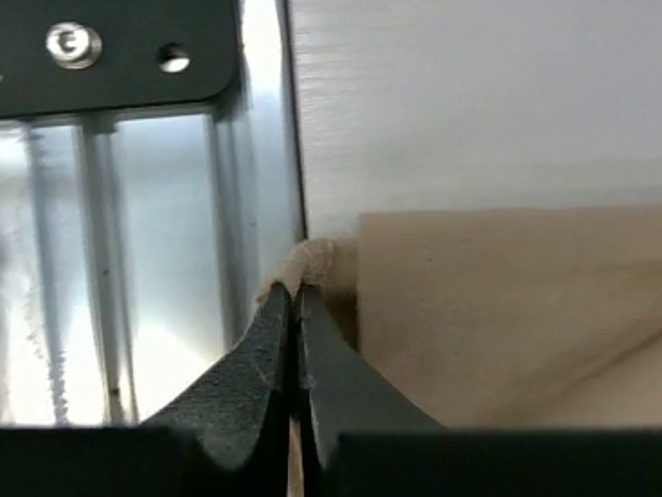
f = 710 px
Depth estimate for pixel 117,353, please. (Unit: mm)
Answer:
That's 164 millimeters.
What's the distance to the tan t-shirt located at 592,316 from the camera position in mm?
Answer:
That's 166 millimeters.
Give me the depth of pixel 42,200. (Unit: mm)
Answer:
157 millimeters.
How far apart are the tan t-shirt located at 592,316 and the metal rail located at 90,242 in real space, point to point in mm?
Answer:
The distance is about 117 millimeters.
depth of pixel 209,335
(Unit: mm)
Answer:
Roughly 166 millimeters from the viewpoint.
please estimate depth for pixel 576,424
(Unit: mm)
Answer:
Roughly 170 millimeters from the viewpoint.
Camera-to-metal rail located at 90,242 range in mm?
Answer:
That's 160 millimeters.
